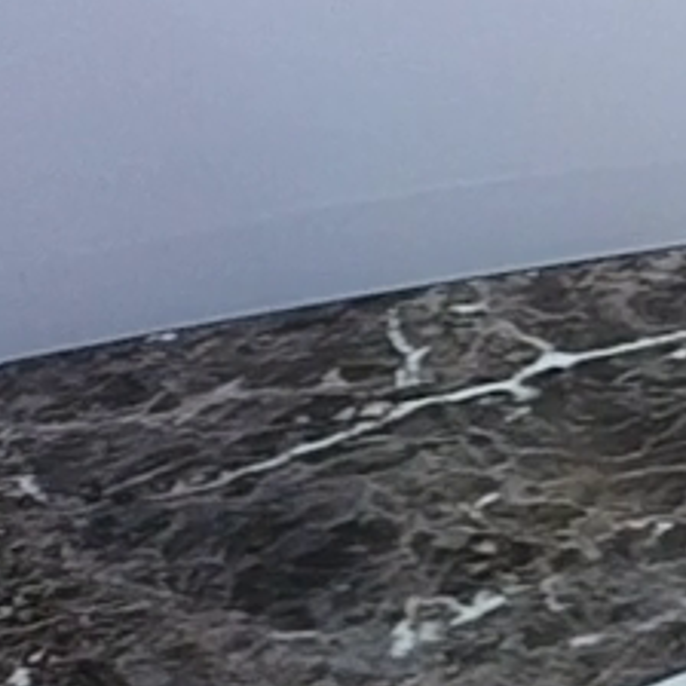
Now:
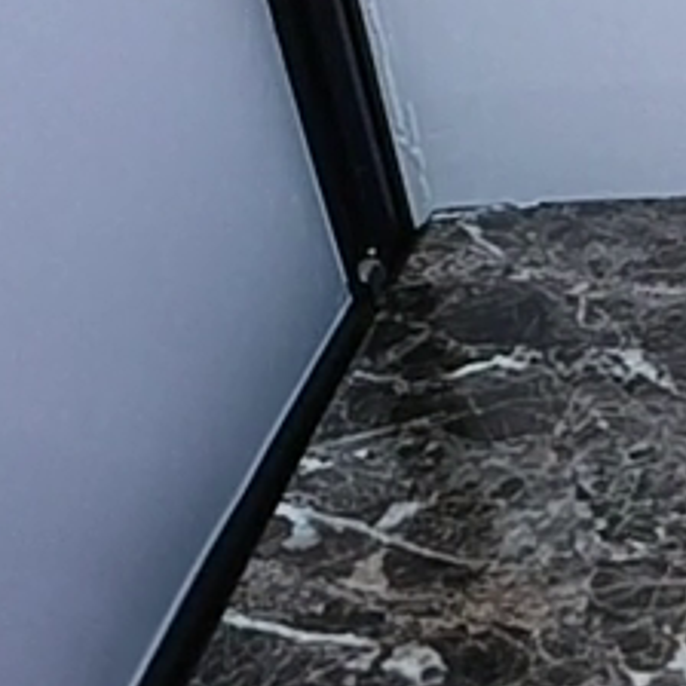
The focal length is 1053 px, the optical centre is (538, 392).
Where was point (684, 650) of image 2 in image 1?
[18, 671]
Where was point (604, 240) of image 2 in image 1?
[28, 392]
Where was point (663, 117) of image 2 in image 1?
[75, 286]
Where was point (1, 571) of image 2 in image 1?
out of view
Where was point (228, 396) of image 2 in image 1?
out of view
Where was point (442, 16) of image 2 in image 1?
out of view
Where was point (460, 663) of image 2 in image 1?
out of view
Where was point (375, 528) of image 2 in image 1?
out of view
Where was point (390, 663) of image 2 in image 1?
out of view
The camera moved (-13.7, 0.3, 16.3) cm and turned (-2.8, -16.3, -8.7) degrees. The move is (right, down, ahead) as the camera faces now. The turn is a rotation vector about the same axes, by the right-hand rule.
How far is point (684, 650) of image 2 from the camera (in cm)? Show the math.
Same point in image 1: (18, 671)
Lens distortion: too large to triangulate
Depth by eye ~ 24.6 cm
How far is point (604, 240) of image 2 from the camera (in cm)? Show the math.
Same point in image 1: (28, 392)
Lens distortion: too large to triangulate
Depth by eye ~ 41.1 cm
